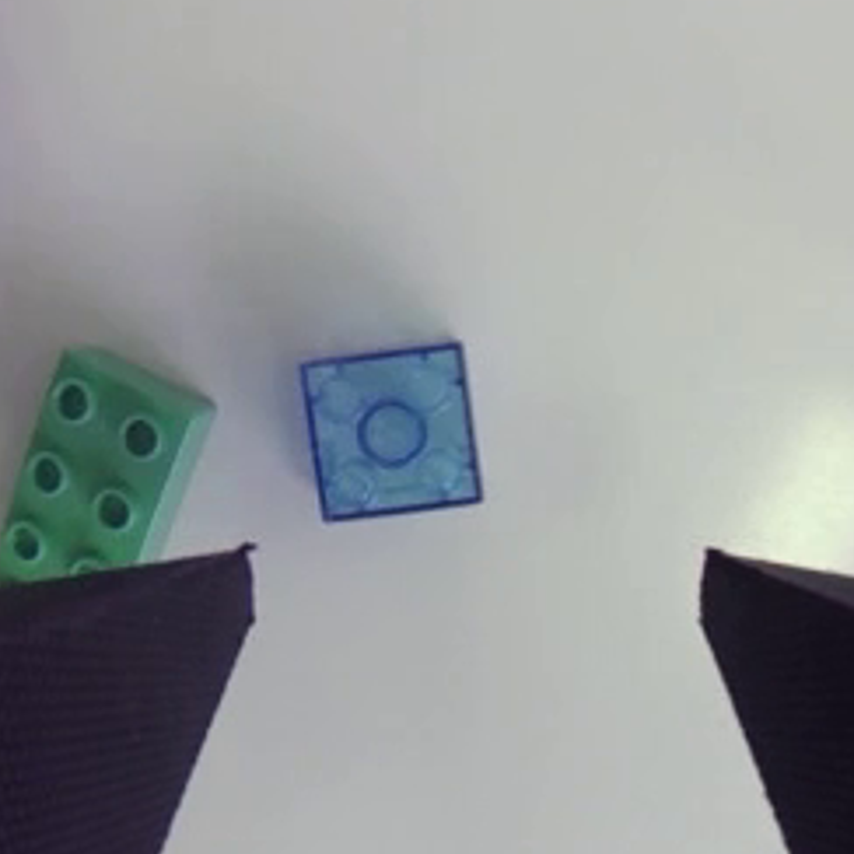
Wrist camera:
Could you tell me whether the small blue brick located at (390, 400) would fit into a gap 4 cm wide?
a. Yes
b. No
a. Yes
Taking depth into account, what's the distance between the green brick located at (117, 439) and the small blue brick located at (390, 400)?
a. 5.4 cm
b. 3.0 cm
a. 5.4 cm
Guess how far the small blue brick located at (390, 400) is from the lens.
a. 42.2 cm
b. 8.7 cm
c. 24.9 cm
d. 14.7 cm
d. 14.7 cm
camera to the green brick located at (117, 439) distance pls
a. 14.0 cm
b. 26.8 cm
a. 14.0 cm
